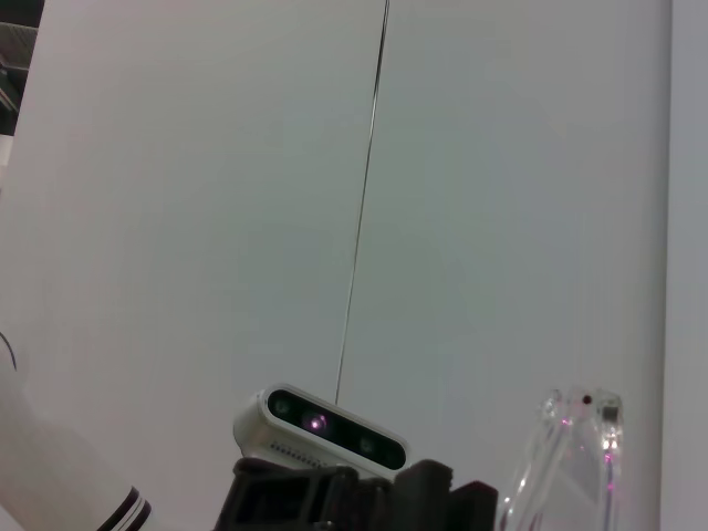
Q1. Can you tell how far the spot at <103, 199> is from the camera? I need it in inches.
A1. about 32.7 in

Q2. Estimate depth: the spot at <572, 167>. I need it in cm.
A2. about 82.3 cm

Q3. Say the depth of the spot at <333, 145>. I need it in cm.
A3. about 83.7 cm

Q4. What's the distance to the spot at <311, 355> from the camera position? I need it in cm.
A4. about 78.7 cm

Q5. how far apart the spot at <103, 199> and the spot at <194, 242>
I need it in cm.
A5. about 12.6 cm

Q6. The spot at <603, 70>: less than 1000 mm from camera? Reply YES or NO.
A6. YES

